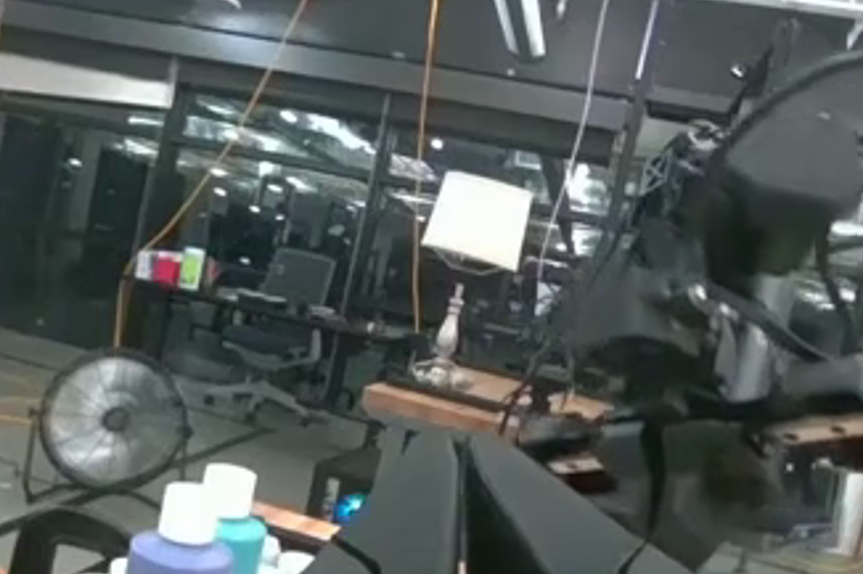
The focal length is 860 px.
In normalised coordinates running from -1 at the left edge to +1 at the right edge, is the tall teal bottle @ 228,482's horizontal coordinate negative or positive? Negative
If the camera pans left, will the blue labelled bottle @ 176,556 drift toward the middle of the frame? Yes
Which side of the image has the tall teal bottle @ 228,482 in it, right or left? Left
